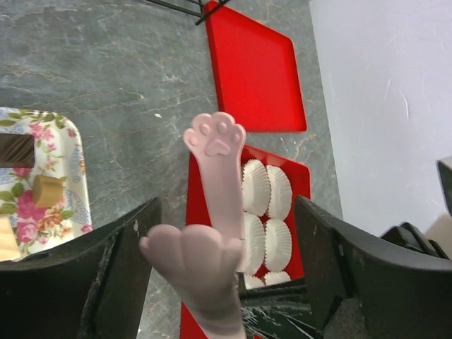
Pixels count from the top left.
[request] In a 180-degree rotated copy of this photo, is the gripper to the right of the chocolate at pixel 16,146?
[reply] No.
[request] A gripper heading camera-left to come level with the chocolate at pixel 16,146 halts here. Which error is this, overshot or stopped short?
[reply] Stopped short.
